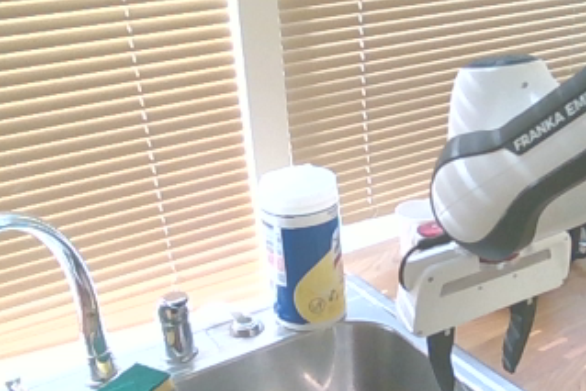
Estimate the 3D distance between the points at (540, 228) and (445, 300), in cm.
17.6
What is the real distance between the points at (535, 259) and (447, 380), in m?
0.154
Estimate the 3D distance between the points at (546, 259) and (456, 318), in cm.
11.9
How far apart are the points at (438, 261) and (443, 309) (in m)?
0.052
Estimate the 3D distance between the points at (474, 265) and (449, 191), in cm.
17.1
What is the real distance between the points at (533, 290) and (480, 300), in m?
0.071
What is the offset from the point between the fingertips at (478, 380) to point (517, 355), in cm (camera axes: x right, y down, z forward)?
4.2, -2.8, -0.1
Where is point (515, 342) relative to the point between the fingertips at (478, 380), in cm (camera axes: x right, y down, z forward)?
3.9, -4.3, -0.6
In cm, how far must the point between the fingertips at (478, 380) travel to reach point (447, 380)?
5.8
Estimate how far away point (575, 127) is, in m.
0.469
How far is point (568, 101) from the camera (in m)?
0.469
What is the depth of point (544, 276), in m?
0.758
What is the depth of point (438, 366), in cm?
75.9
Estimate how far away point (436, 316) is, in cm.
70.1
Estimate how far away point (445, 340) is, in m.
0.730
